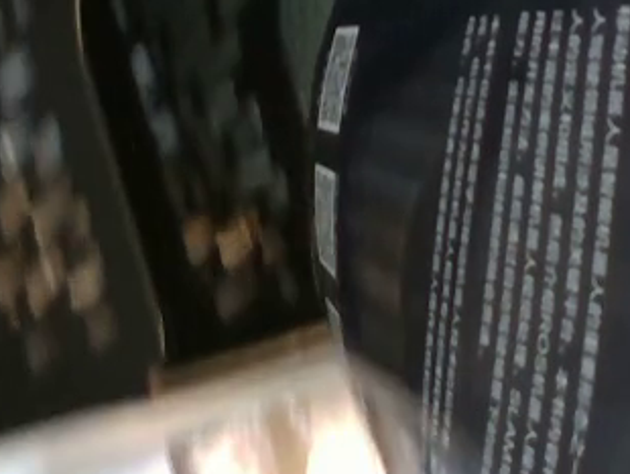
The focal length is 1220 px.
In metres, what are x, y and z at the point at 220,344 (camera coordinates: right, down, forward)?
(-0.032, 0.037, 0.418)

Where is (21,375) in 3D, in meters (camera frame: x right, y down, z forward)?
(-0.096, 0.045, 0.407)

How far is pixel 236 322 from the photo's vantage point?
16.71 inches

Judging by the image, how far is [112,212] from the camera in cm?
37.7

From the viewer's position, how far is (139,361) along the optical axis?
1.230 feet

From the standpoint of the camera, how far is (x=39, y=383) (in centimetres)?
40.1

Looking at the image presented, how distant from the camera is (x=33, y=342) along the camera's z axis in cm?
40.2

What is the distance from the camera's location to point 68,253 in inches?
15.33

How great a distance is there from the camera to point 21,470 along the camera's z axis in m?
0.340

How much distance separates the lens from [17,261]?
0.404 meters

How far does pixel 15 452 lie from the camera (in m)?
0.340
